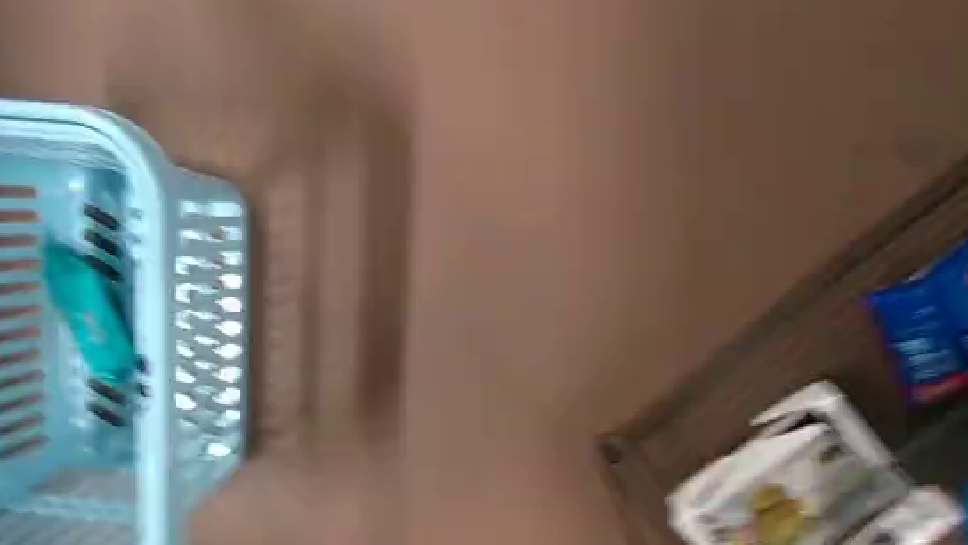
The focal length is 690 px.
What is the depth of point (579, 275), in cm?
56.6
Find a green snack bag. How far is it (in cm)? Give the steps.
Pixel: (84, 298)
Opposite edges: (53, 240), (126, 377)
Span in pixels = sqrt((126 - 53)**2 + (377 - 240)**2) = 155 px
True span ~ 13.2 cm
Depth = focal length * true span / span in pixels = 690 * 13.2 / 155 = 58.8 cm
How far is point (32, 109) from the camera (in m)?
0.397
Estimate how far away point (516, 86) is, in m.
0.546
